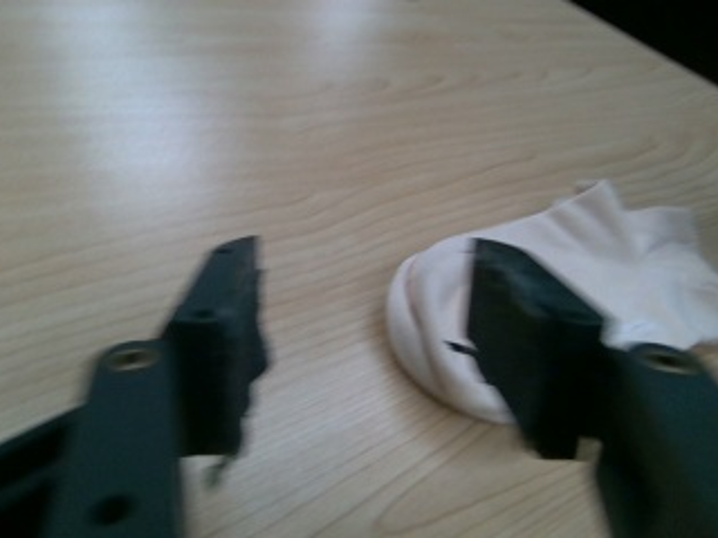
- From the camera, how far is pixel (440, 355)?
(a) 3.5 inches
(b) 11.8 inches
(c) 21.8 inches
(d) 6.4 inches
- (d)
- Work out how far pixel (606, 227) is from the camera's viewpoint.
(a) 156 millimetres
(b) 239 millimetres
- (b)
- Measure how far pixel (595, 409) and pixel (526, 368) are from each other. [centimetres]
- 1.1 centimetres
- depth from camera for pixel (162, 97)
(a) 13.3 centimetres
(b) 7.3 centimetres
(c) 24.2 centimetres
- (c)
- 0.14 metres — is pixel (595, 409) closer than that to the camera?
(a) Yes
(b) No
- (a)
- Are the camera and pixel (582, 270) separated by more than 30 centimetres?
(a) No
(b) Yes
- (a)
